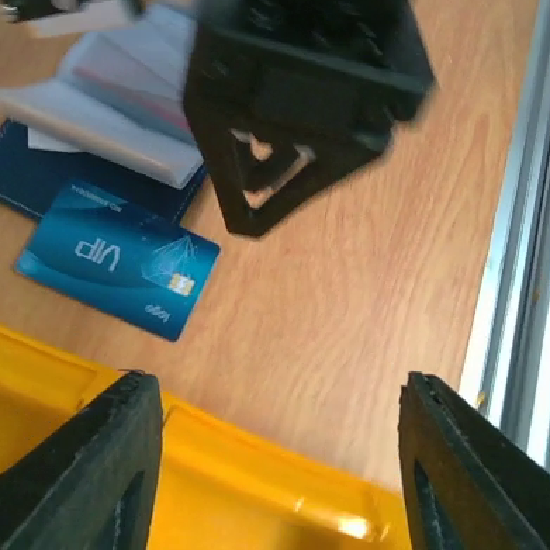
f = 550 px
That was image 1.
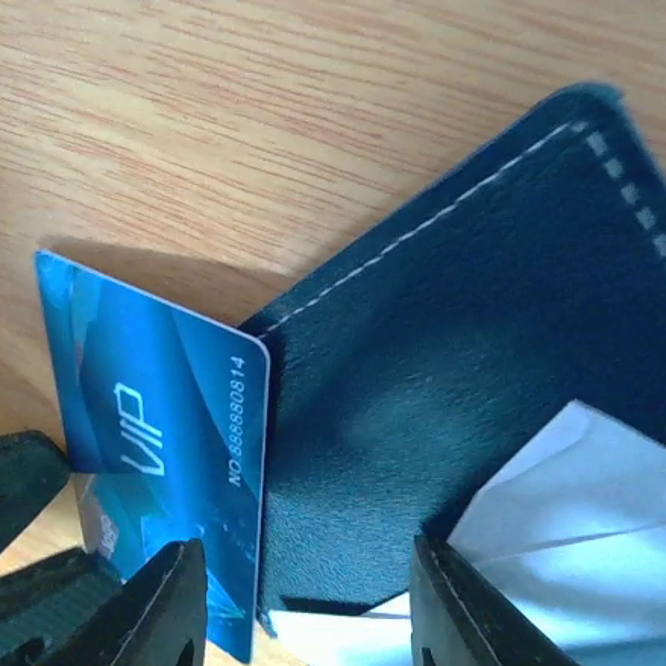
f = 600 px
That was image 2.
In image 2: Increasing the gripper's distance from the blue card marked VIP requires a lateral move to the right.
